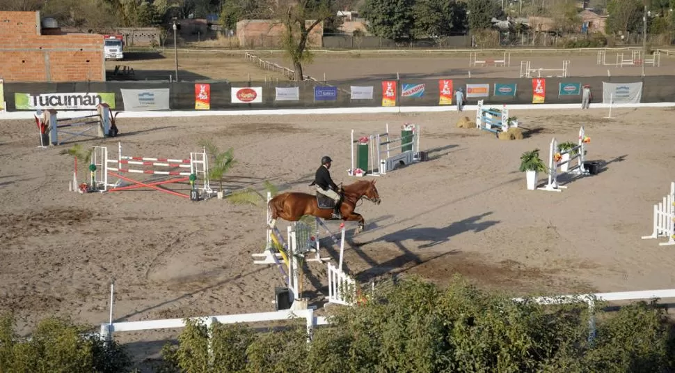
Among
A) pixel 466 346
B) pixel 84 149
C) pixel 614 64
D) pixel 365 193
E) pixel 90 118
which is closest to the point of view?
pixel 466 346

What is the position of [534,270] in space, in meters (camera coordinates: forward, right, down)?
(13.85, 3.51, 1.50)

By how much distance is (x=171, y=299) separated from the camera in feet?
40.5

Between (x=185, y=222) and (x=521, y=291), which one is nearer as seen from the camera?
(x=521, y=291)

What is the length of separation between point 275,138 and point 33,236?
13733mm

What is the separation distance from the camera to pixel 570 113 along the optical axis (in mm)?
35781

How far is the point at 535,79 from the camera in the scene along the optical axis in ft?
124

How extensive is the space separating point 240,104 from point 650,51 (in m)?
53.1

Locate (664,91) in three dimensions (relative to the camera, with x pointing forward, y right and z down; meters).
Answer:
(37.81, 15.94, -4.62)

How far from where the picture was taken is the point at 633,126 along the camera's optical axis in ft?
105

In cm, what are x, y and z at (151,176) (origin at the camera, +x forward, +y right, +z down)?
(2228, -535, -30)

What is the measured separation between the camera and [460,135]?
29.6 meters

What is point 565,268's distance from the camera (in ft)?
46.1

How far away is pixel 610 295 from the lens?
8680 mm

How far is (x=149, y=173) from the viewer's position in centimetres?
2167

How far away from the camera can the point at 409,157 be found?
79.0 feet

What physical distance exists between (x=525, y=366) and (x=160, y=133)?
24.9 meters

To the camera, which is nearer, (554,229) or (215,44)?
(554,229)

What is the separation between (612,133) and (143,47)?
5725 cm

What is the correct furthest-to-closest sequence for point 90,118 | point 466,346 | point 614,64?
1. point 614,64
2. point 90,118
3. point 466,346

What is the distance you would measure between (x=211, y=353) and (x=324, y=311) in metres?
5.15

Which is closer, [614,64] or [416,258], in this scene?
[416,258]

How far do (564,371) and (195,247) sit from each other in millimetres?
9981
